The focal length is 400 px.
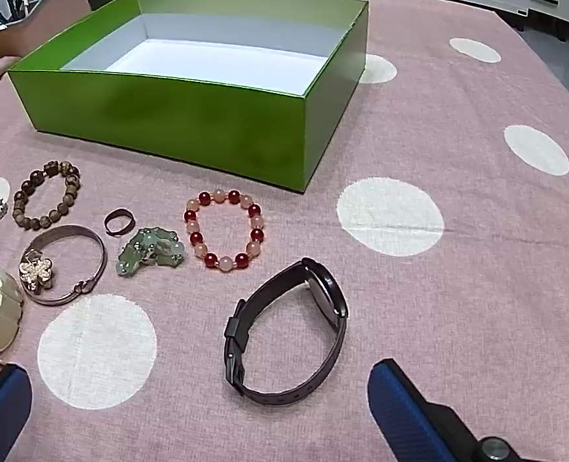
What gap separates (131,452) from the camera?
0.16 m

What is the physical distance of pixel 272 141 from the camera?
0.24m

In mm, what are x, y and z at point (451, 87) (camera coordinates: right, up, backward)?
(177, 145, -371)

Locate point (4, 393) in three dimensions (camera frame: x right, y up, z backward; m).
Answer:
(-0.071, -0.043, -0.080)

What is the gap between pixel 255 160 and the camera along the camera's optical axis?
0.862 feet

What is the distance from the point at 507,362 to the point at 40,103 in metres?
0.40

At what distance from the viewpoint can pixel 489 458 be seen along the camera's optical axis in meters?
0.07

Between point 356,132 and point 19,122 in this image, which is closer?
point 356,132

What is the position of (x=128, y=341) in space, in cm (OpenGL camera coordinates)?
(-8.2, -6.0, -19.8)

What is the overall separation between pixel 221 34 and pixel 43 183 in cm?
25.8

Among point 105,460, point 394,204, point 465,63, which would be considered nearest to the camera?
point 105,460

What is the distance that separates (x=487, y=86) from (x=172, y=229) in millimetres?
359

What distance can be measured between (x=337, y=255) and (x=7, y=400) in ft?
0.62

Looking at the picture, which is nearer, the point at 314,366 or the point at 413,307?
the point at 314,366

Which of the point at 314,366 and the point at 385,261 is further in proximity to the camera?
the point at 385,261

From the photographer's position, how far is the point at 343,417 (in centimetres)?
17.7

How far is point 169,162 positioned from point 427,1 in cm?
52.6

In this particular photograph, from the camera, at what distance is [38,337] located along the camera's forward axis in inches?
7.72

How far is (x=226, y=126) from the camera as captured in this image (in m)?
0.25

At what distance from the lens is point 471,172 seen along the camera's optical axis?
0.948ft

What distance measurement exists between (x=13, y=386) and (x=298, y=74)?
35.9 centimetres

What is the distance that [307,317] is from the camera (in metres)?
0.21

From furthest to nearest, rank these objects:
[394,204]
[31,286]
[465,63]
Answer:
[465,63], [394,204], [31,286]
